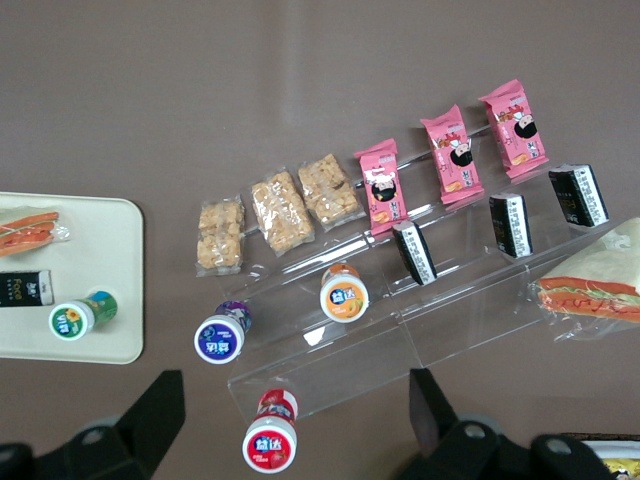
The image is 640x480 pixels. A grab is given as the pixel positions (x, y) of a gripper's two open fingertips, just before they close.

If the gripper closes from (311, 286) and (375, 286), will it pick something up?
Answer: Yes

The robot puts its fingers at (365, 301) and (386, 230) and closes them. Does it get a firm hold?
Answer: No

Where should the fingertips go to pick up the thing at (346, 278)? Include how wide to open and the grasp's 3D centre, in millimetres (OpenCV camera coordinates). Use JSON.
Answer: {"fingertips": [[312, 297], [373, 287]], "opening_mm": 75, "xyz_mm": [23, 63, 468]}

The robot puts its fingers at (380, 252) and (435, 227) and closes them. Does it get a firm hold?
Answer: Yes

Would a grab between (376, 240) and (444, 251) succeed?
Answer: Yes

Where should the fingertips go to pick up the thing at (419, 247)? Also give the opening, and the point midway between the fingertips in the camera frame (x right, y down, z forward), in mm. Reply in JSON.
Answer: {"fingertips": [[393, 258], [431, 244]], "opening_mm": 50, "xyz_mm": [111, 14, 489]}

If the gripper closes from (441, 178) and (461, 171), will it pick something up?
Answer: No

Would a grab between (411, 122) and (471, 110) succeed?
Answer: No

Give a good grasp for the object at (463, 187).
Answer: [[417, 168], [478, 153]]

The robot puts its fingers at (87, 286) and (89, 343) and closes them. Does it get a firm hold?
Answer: Yes

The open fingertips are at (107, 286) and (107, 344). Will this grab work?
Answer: No

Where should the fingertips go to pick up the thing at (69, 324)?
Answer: [[69, 293], [94, 337]]

